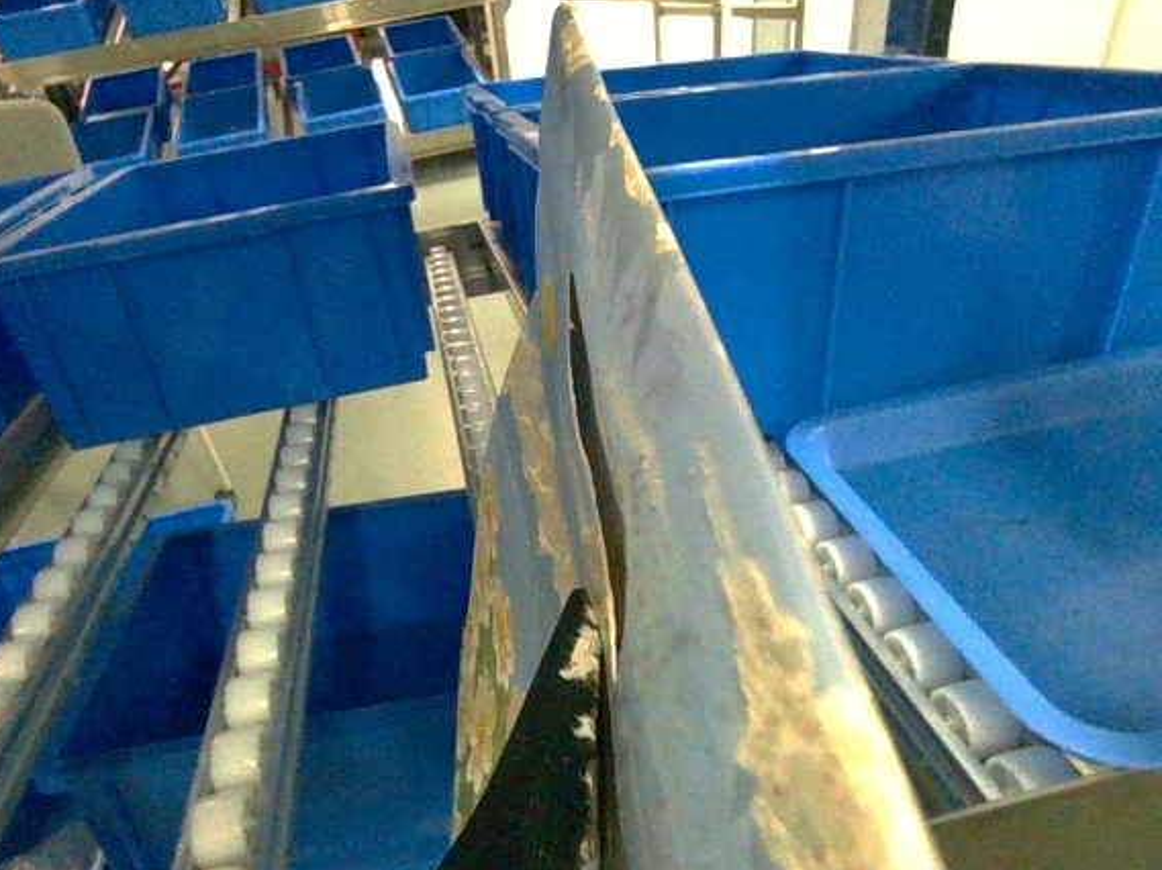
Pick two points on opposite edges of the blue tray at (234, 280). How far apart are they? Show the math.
True size ≈ 31.4 cm
Opposite edges: (10, 327), (416, 243)
Apparent size = sqrt((416 - 10)^2 + (327 - 243)^2) = 415 px
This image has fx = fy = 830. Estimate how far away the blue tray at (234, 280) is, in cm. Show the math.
Distance from the camera = focal length * true size / apparent size = 830 * 31.4 / 415 = 62.8 cm
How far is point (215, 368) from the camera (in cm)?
66.6
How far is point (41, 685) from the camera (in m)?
0.463
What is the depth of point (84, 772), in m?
0.676
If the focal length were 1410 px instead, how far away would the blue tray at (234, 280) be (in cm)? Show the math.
Distance from the camera = focal length * true size / apparent size = 1410 * 31.4 / 415 = 106.7 cm
